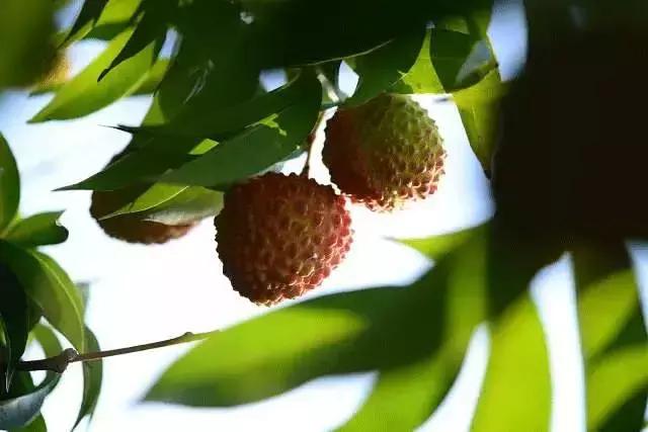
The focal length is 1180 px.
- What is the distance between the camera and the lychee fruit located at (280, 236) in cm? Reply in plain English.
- The estimated depth of the lychee fruit located at (280, 236) from the camera is 29.1 cm.
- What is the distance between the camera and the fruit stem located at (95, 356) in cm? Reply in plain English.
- The estimated depth of the fruit stem located at (95, 356) from the camera is 30.4 cm.
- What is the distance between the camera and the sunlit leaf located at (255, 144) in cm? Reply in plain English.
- The estimated depth of the sunlit leaf located at (255, 144) from the camera is 26.3 cm.
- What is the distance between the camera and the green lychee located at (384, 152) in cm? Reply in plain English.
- The estimated depth of the green lychee located at (384, 152) from the camera is 29.0 cm.
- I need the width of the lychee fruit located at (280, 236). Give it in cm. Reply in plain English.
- The real-world width of the lychee fruit located at (280, 236) is close to 3.4 cm.
